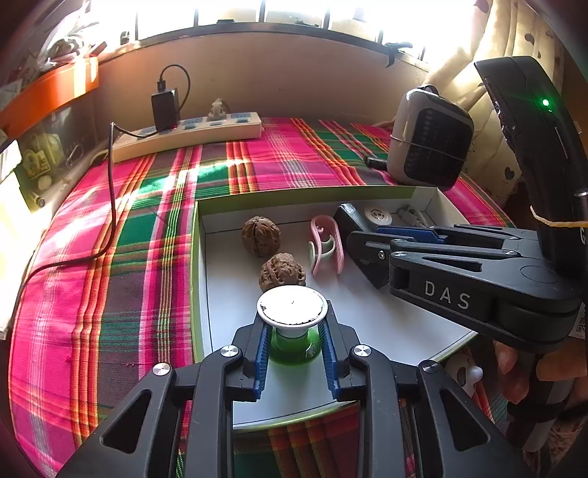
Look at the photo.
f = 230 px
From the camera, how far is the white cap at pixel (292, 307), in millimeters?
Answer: 105 mm.
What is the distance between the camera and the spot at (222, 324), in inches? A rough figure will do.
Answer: 5 in.
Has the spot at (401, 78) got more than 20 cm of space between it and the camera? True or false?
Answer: True.
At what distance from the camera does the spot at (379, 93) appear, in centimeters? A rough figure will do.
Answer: 43 cm.
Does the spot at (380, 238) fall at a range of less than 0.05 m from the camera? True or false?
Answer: False.
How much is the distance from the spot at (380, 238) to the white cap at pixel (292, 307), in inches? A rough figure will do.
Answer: 3 in.
